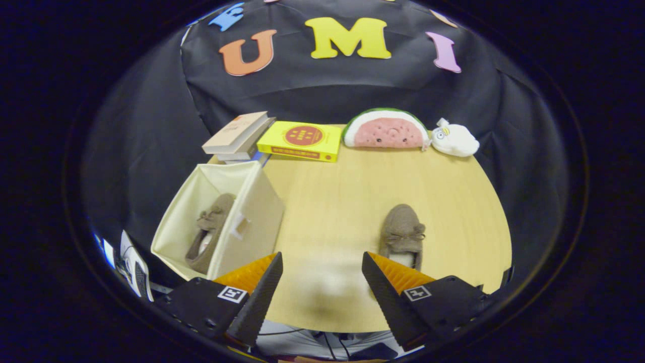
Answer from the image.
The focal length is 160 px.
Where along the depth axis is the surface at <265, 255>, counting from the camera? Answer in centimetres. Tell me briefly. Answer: Looking through the camera, the surface at <265, 255> is about 26.4 cm away.
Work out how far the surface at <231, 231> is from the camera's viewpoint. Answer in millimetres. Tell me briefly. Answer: Relative to the camera, the surface at <231, 231> sits at a depth of 174 mm.
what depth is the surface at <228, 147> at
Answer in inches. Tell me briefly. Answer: The estimated depth of the surface at <228, 147> from the camera is 17.1 in.
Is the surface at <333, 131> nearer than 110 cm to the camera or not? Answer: Yes.
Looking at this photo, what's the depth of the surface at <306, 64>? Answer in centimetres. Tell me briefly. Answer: From the viewpoint of this photo, the surface at <306, 64> is 52.6 cm away.
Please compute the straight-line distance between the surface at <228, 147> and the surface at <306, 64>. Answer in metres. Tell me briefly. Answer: The distance of the surface at <228, 147> from the surface at <306, 64> is about 0.540 m.
